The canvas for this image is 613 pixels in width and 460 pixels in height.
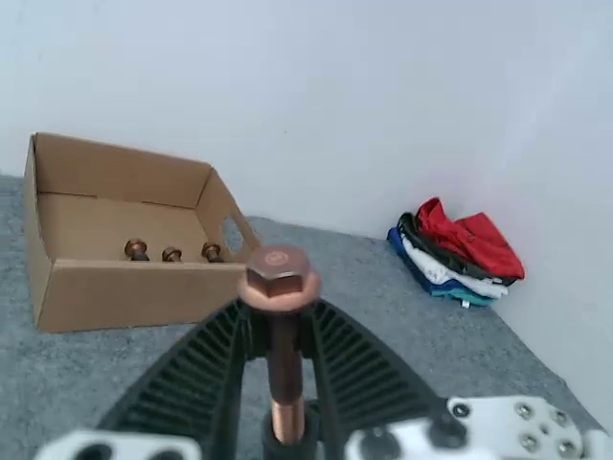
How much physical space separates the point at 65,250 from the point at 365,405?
38.3cm

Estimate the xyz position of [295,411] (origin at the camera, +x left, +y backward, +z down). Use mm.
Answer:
(3, -134, 56)

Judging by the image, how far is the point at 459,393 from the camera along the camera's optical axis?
0.50 meters

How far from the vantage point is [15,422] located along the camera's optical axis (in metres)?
0.26

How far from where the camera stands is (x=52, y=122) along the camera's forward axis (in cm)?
44.6

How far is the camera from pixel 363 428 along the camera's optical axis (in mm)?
79

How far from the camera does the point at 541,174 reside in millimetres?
717

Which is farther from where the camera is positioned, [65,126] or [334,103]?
[334,103]

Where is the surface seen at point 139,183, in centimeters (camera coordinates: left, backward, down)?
(19.1, -49.7, -5.4)

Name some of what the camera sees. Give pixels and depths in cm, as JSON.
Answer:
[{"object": "copper bolt", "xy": [280, 280], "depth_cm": 10.6}]

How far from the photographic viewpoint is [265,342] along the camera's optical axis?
118 mm

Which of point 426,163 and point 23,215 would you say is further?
point 426,163

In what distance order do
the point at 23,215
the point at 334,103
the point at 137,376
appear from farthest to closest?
the point at 334,103, the point at 23,215, the point at 137,376

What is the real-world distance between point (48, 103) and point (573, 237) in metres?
0.72

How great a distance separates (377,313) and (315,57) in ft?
1.08

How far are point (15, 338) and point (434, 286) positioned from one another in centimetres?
55.1

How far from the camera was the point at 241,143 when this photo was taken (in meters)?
0.56

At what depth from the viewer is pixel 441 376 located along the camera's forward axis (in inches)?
20.13
